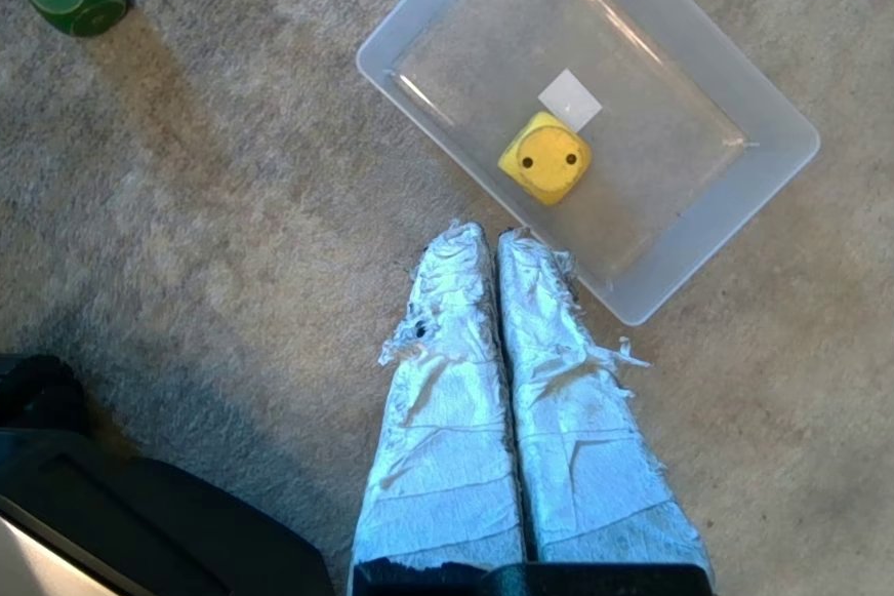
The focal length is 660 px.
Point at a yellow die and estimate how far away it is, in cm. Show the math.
Position in the image: (547, 155)
Edge pixels: (518, 134), (575, 183)
Apparent span = √((575 - 518)² + (183 - 134)²) = 75 px
True span ≈ 5.3 cm
Distance from the camera = focal length · true span / apparent span = 660 · 5.3 / 75 = 46.6 cm
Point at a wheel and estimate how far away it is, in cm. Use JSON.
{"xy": [14, 391], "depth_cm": 45.6}
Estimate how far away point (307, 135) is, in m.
0.506
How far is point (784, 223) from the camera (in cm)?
51.4
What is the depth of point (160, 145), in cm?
50.9
